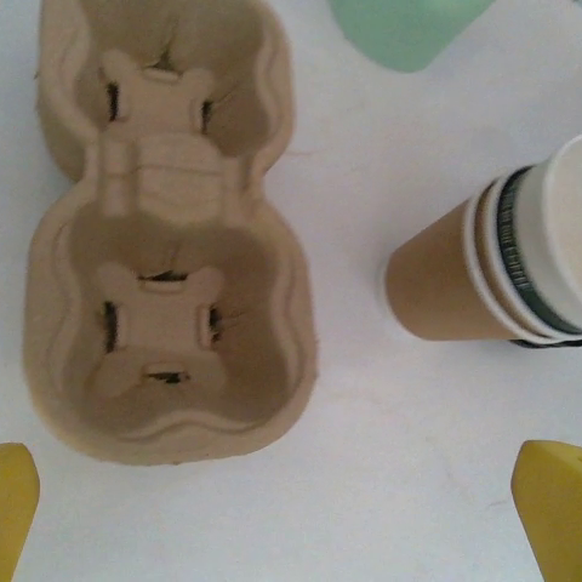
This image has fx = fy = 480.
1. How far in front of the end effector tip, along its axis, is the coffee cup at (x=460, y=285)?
15 cm
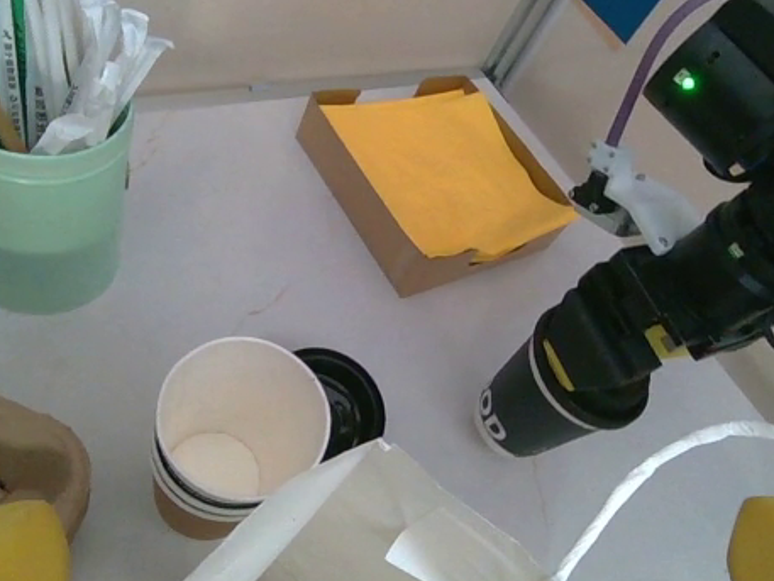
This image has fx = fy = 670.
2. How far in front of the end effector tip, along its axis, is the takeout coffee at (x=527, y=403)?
30 cm
